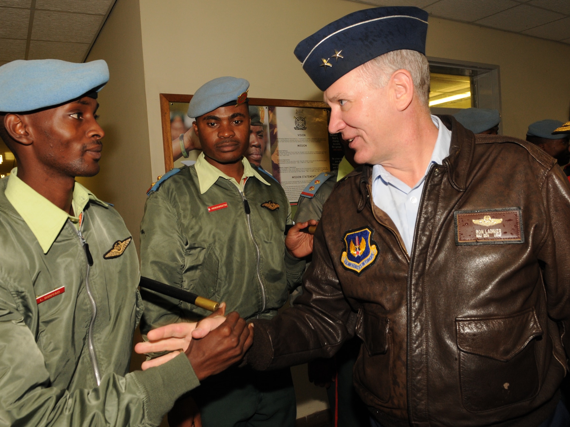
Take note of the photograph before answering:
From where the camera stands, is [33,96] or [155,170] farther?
[155,170]

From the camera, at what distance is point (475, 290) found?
1096 mm

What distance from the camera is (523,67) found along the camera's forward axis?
4887mm

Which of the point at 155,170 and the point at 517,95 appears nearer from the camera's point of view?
the point at 155,170

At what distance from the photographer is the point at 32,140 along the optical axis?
124 cm

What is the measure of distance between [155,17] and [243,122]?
47.1 inches

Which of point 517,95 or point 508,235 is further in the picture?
point 517,95

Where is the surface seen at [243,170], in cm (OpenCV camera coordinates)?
(-22, -23, 216)

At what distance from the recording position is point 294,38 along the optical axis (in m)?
3.25

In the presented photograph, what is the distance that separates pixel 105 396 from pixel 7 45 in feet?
13.8

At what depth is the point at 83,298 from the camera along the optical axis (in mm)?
1240

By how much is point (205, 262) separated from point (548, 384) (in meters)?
1.34

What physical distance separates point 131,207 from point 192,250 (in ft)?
5.08

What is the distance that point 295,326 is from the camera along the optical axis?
1432 millimetres

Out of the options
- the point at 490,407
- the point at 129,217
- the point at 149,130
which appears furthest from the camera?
the point at 129,217

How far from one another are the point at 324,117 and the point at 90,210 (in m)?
2.36

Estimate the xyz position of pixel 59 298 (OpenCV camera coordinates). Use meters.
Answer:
(-0.65, 0.24, 1.16)

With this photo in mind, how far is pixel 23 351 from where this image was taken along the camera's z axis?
984 mm

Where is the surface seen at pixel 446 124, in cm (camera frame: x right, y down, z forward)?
(53, -29, 138)

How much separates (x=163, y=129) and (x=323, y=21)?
5.58ft

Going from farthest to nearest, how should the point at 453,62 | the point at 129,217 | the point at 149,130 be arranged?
the point at 453,62 > the point at 129,217 > the point at 149,130

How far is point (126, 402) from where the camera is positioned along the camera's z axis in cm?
107

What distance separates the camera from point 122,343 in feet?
4.41
